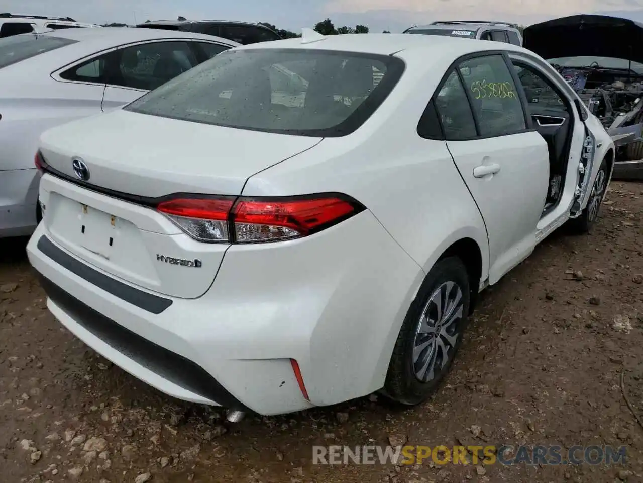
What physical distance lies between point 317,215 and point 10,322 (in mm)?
2254

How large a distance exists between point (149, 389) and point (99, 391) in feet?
0.74

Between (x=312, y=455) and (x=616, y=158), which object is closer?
(x=312, y=455)

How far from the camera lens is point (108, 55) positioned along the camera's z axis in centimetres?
392

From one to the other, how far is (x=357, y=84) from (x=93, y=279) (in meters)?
1.30

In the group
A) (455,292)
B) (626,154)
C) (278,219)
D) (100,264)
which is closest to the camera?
(278,219)

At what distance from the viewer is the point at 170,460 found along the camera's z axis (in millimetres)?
2145

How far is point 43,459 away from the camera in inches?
83.8

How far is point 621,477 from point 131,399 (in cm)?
206

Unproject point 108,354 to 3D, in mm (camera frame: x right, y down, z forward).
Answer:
(-809, 431, 2080)

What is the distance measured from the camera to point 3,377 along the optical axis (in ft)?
8.54

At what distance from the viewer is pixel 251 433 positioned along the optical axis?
7.57ft

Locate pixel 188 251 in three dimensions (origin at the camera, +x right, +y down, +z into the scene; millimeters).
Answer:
(-417, 32, 1715)

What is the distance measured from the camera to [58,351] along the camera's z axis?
2.82 metres

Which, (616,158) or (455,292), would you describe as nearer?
(455,292)

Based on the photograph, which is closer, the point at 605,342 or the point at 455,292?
the point at 455,292

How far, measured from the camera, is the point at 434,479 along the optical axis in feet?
6.86

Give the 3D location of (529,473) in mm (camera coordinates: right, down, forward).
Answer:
(807, 899, 2125)

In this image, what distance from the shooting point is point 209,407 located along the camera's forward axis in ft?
8.04

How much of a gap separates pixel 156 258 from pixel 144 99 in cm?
118

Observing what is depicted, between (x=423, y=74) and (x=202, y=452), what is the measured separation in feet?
5.91

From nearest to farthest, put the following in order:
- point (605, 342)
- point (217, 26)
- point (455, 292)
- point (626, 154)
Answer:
point (455, 292) → point (605, 342) → point (626, 154) → point (217, 26)

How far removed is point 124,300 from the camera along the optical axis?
1.91 meters
